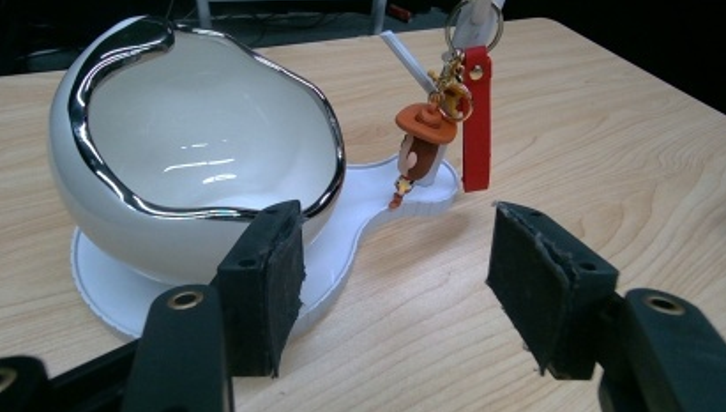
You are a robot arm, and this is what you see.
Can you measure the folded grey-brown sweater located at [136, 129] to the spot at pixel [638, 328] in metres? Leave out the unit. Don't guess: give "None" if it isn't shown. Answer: None
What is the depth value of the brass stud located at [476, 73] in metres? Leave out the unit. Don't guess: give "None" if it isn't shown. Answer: 0.217
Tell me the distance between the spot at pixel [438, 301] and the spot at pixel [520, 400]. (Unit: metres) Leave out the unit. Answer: 0.068
